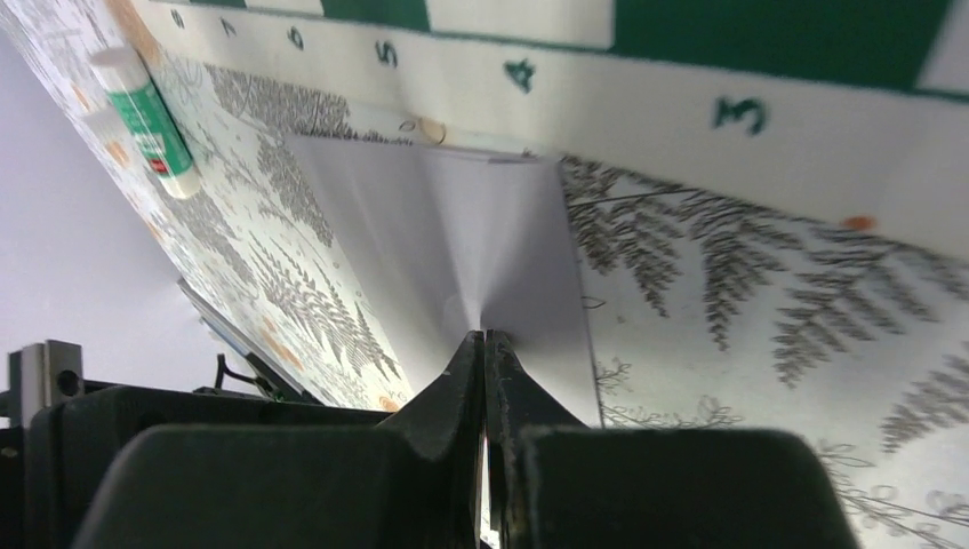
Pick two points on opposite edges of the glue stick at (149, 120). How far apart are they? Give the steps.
Real span ≈ 1.9 cm
Endpoints: (130, 131), (167, 111)
Span in pixels = √((167 − 130)² + (131 − 111)²) = 42 px
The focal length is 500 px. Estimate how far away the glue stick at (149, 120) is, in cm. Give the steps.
Distance = focal length × real span / span in pixels = 500 × 1.9 / 42 = 22.6 cm
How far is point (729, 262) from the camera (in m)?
0.083
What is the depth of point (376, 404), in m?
0.315
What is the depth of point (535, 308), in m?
0.129
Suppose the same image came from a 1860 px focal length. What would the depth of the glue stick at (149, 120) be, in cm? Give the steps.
Distance = focal length × real span / span in pixels = 1860 × 1.9 / 42 = 84.1 cm
